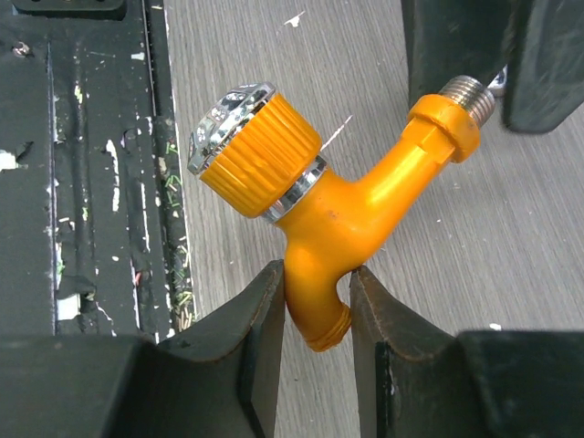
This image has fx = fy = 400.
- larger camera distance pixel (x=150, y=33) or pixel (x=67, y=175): pixel (x=150, y=33)
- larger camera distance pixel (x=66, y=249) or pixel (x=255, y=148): pixel (x=66, y=249)
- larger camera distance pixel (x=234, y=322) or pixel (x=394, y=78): pixel (x=394, y=78)
